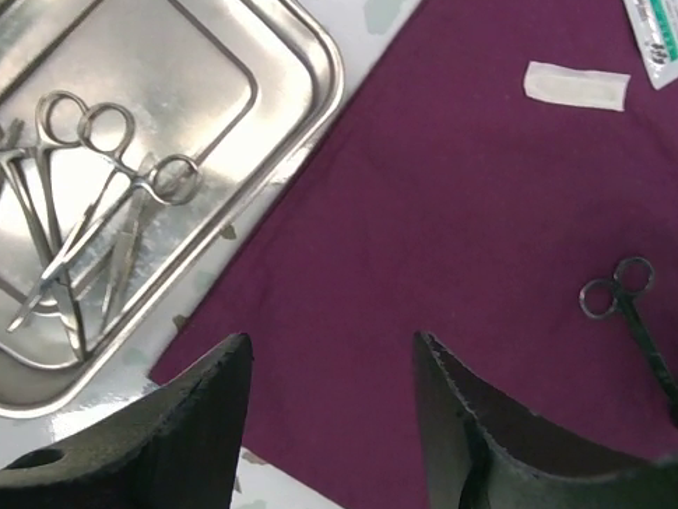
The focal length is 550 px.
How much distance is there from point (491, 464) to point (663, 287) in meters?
0.364

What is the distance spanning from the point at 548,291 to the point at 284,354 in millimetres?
175

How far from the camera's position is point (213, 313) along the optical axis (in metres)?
0.310

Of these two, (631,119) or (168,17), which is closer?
(168,17)

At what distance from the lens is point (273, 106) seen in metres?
0.307

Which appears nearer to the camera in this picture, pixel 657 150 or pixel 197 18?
pixel 197 18

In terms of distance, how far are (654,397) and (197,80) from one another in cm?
36.7

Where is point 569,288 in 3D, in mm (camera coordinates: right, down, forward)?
(153, 23, 353)

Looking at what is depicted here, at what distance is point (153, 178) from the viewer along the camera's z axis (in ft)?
0.981

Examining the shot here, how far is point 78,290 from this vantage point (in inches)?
11.73

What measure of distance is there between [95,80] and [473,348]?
26.7 centimetres

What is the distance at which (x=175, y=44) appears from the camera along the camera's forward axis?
0.964 ft

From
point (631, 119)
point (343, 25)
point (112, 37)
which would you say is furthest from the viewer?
point (631, 119)

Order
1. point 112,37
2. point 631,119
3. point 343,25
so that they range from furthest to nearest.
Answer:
1. point 631,119
2. point 343,25
3. point 112,37

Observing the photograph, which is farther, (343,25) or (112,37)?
(343,25)

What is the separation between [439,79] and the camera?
321mm

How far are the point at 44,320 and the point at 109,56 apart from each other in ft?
0.474

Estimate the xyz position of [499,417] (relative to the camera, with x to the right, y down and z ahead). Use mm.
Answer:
(26, 26, 87)

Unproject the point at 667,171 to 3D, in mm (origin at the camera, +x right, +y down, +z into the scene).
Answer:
(224, -57, 358)

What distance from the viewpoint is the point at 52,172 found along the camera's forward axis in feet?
0.949

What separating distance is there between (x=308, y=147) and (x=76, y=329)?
161 millimetres

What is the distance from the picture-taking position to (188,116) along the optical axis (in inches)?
11.76

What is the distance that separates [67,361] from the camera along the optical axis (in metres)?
0.301
